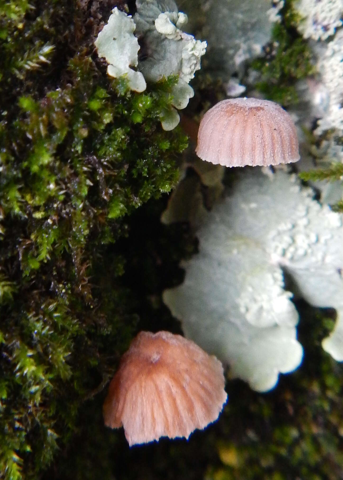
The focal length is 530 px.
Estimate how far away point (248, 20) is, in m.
0.048
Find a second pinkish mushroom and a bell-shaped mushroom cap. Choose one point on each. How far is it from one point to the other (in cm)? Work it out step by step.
Second pinkish mushroom: at (247, 134), depth ≈ 4.2 cm
Bell-shaped mushroom cap: at (164, 389), depth ≈ 4.2 cm
Offset across the image ≈ 2.1 cm
Depth offset = 4.2 - 4.2 = 0.0 cm
Total distance = √(offset across the image² + depth offset²) = √(2.1² + 0.0²) = 2.1 cm
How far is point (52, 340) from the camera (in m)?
0.040
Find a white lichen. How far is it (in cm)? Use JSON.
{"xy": [120, 49], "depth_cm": 3.8}
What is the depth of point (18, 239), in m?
0.039
